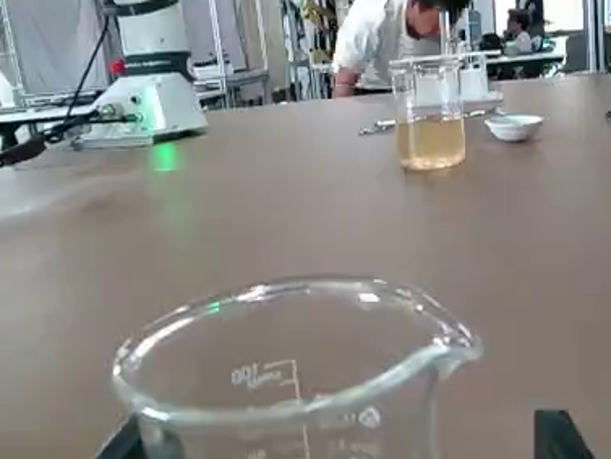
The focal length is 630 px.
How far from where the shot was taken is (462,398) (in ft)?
0.717

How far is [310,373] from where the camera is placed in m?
0.173

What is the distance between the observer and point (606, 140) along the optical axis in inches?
25.84

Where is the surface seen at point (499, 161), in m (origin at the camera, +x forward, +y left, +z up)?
(0.618, -0.198, 0.069)

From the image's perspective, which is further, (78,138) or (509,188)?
(78,138)

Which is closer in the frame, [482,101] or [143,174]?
[143,174]

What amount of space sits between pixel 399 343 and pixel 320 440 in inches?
2.07

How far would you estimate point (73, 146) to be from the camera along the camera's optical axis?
1.153 m

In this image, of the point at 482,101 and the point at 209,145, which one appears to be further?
the point at 482,101

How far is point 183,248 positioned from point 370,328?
29.2 cm

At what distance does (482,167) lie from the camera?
601 mm

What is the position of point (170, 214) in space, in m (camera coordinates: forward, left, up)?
(0.565, 0.115, 0.014)

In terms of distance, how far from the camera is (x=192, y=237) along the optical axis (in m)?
0.477

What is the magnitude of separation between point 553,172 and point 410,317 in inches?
16.40

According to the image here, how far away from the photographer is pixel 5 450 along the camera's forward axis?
235 mm

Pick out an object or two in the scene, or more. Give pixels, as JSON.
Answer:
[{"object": "empty beaker", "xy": [292, 401]}]

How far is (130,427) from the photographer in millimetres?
155

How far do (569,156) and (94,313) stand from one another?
1.536ft
